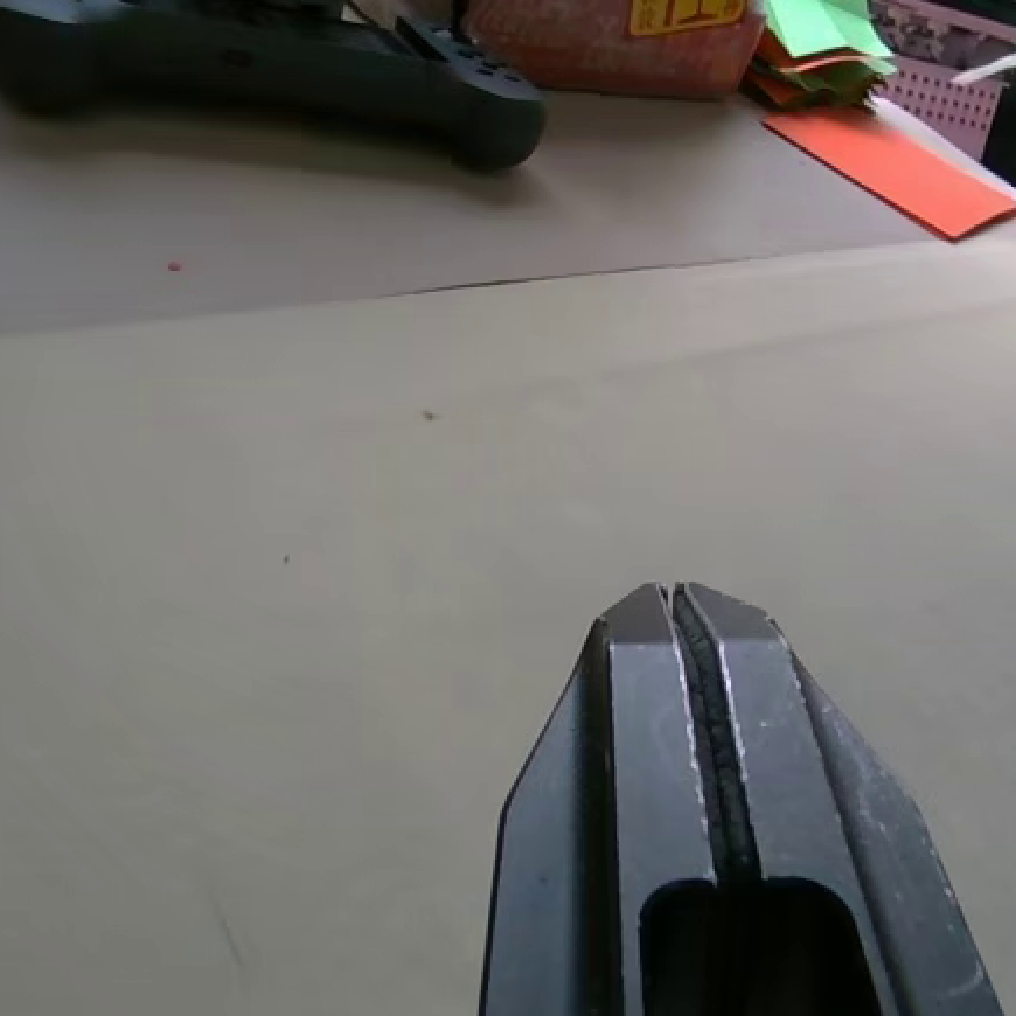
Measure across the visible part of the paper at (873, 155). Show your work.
Physical span ≈ 14.6 cm
Edge pixels: (801, 112), (987, 223)
Span in the image = √((987 − 801)² + (223 − 112)²) = 217 px
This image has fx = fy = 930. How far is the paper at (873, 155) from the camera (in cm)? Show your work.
Depth = focal length × physical span / span in the image = 930 × 14.6 / 217 = 62.6 cm
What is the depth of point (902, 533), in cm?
30.7
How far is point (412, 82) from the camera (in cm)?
37.1
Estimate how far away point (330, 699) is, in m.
0.19
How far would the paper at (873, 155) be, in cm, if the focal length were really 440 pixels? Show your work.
Depth = focal length × physical span / span in the image = 440 × 14.6 / 217 = 29.6 cm
